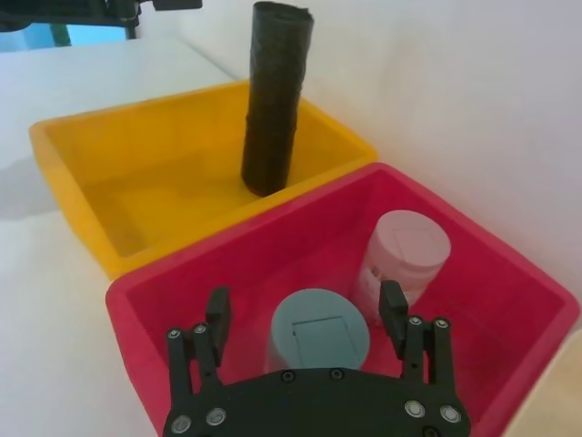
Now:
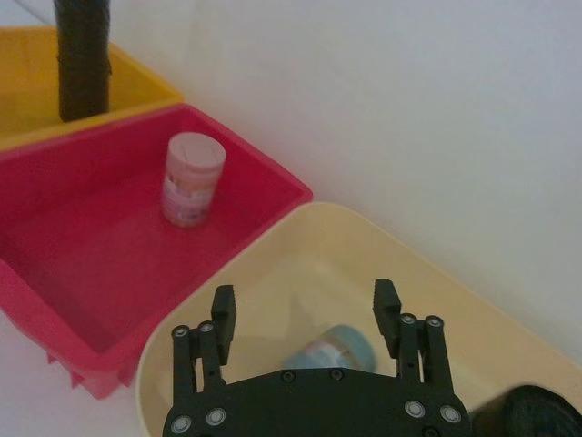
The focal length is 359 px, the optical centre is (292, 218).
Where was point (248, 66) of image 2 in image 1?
[462, 111]
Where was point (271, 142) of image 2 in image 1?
[485, 206]
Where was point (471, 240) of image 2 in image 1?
out of view
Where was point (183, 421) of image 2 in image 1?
on the gripper
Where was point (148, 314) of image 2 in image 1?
out of view
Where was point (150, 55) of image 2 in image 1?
[330, 100]
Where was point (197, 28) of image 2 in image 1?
[394, 67]
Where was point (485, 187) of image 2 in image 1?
out of view
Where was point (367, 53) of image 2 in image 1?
out of view
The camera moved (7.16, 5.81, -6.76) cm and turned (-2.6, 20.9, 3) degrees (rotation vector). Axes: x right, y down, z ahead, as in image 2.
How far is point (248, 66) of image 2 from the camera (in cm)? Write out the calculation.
In image 1: (462, 111)
Lens distortion: small
With the camera's turn undone = (462, 111) rotated by (2.6, -20.9, -3) degrees = (316, 99)
Shift in x = 316 - 248 = 68 px
Pixels from centre = 316 - 292 = 24 px
Depth = (focal length * move right - pixels from centre * move ahead) / shift = (359 * 7.16 - 24 * (-6.76)) / 68 = (2570.44 - (-162.24)) / 68 = 2732.68 / 68 = 40.2 cm
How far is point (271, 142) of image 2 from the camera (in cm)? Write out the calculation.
In image 1: (485, 206)
Lens distortion: small
With the camera's turn undone = (485, 206) rotated by (2.6, -20.9, -3) degrees = (338, 186)
Shift in x = 338 - 271 = 67 px
Pixels from centre = 338 - 292 = 46 px
Depth = (focal length * move right - pixels from centre * move ahead) / shift = (359 * 7.16 - 46 * (-6.76)) / 67 = (2570.44 - (-310.96)) / 67 = 2881.4 / 67 = 43.0 cm
